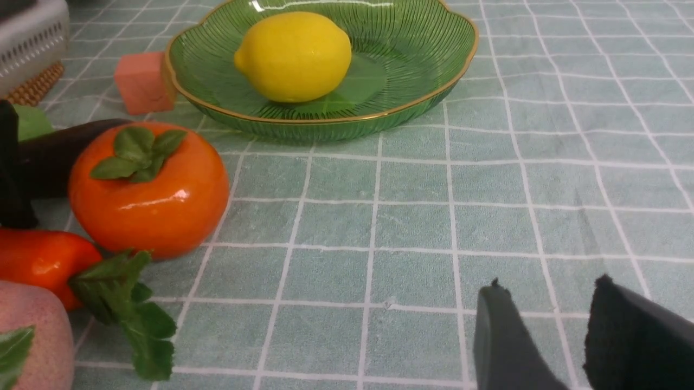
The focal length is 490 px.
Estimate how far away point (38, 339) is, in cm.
19.6
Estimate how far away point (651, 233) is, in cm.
29.2
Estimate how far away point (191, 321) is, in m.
0.26
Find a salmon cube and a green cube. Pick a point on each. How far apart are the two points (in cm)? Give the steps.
Salmon cube: at (143, 80), depth ≈ 38.8 cm
Green cube: at (30, 122), depth ≈ 34.9 cm
Gap across the image ≈ 7.4 cm
Depth gap = 38.8 − 34.9 = 3.9 cm
Distance = √(gap across the image² + depth gap²) = √(7.4² + 3.9²) = 8.4 cm
